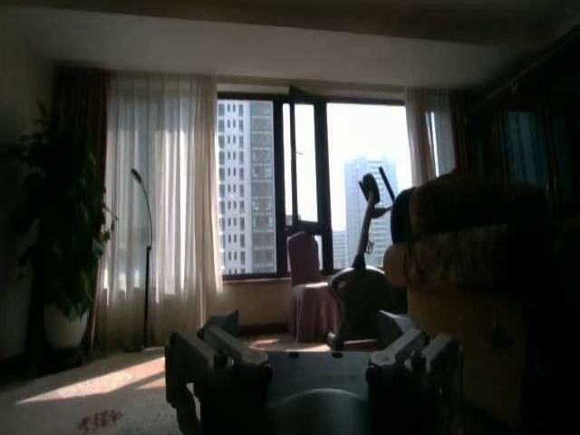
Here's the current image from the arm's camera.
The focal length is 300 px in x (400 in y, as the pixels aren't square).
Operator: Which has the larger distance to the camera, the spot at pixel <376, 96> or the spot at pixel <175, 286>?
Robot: spot at pixel <376, 96>
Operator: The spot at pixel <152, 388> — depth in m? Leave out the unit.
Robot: 1.96
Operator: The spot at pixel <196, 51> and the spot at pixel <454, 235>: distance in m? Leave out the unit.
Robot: 2.83
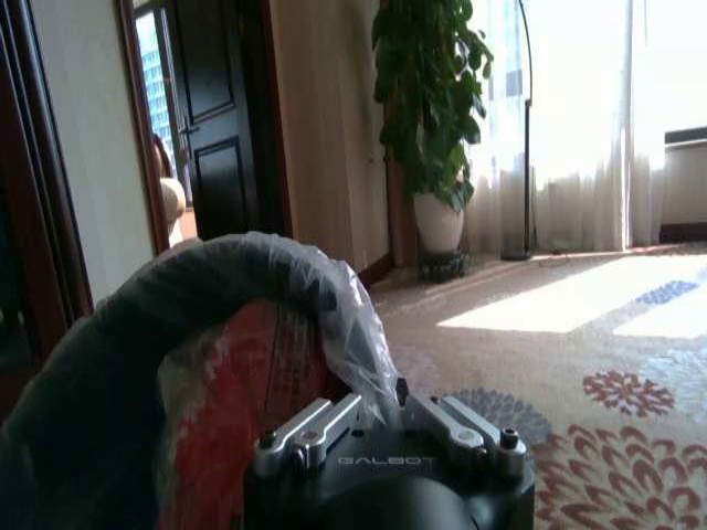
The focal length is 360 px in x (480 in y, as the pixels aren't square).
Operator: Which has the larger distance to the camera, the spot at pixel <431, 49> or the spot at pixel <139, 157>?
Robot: spot at pixel <431, 49>
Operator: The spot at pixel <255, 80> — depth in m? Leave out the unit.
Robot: 2.17
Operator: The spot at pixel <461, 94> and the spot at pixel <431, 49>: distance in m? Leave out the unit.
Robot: 0.25
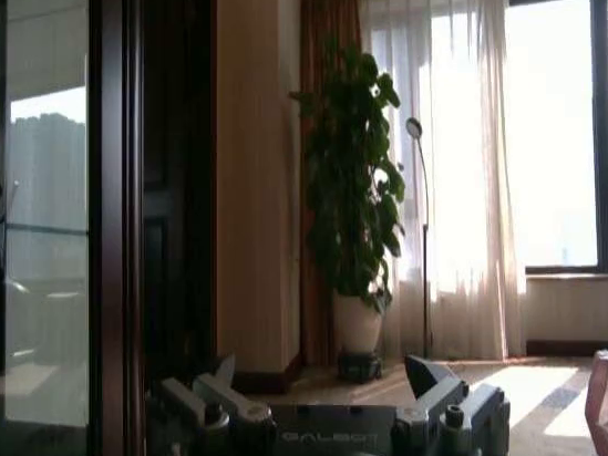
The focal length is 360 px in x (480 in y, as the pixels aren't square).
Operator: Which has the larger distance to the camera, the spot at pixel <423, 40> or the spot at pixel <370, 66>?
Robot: spot at pixel <423, 40>
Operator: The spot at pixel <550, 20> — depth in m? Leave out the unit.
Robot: 3.15
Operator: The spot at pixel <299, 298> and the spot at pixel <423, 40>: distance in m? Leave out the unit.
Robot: 1.96
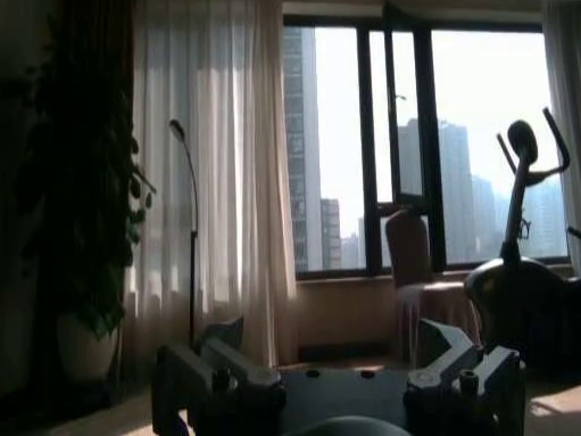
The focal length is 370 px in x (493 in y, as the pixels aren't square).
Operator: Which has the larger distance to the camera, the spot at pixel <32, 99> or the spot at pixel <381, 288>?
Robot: spot at pixel <381, 288>
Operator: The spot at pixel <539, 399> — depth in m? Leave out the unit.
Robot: 1.84
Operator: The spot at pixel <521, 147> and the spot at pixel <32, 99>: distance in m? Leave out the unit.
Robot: 3.14
